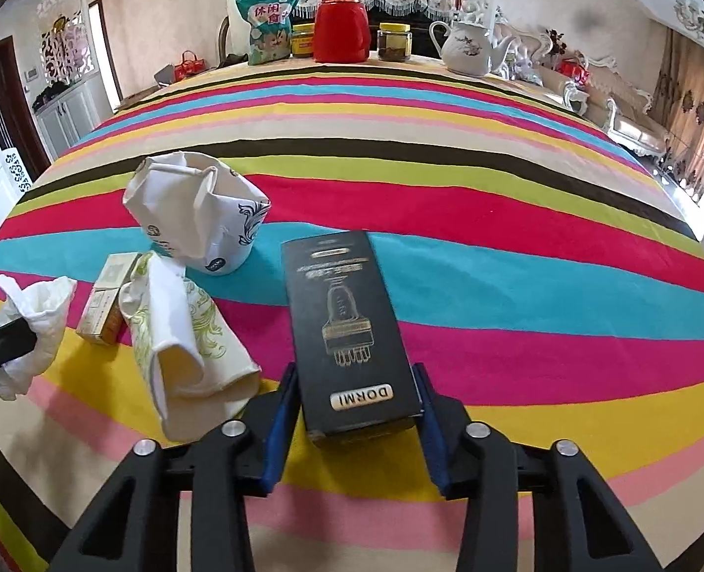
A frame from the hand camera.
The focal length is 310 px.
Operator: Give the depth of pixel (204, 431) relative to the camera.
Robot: 113 mm.
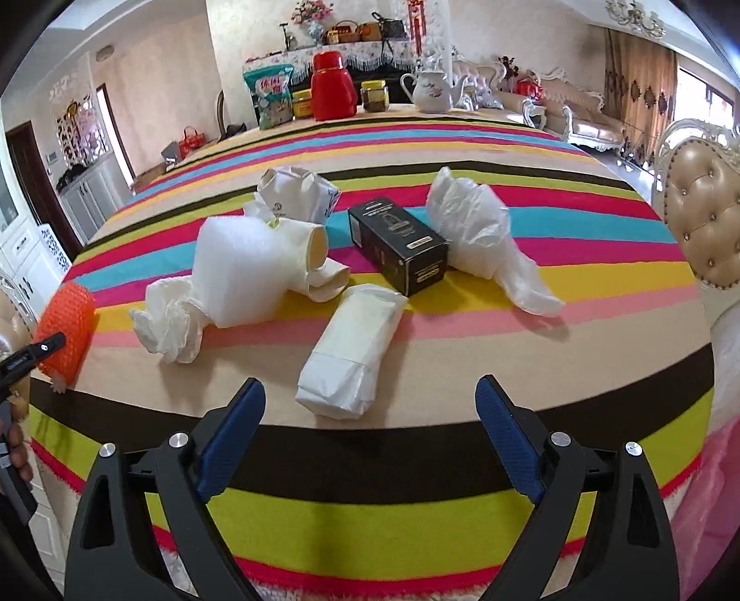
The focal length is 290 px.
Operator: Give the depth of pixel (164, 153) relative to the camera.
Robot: 2847 mm.
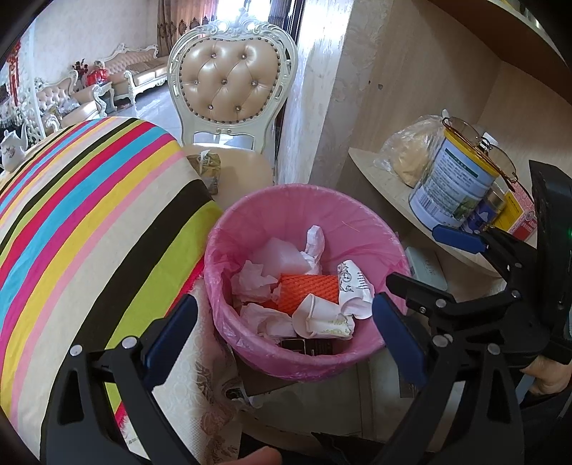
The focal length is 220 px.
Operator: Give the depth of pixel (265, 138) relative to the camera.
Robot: 881 mm.
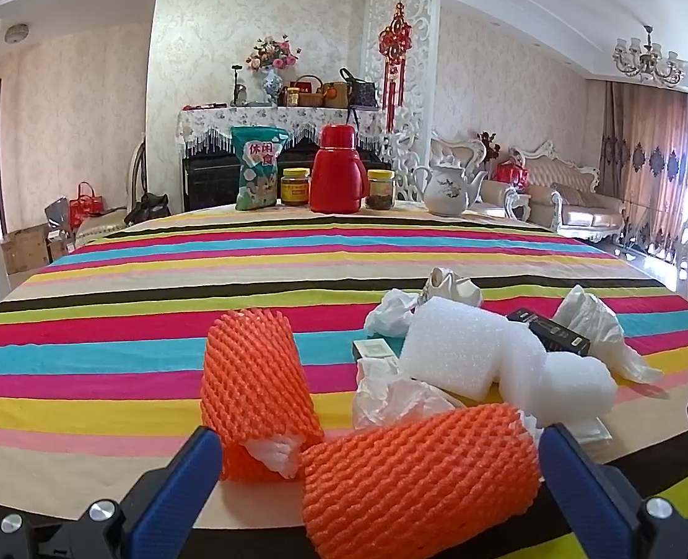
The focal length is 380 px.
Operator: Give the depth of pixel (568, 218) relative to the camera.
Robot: 3690 mm.
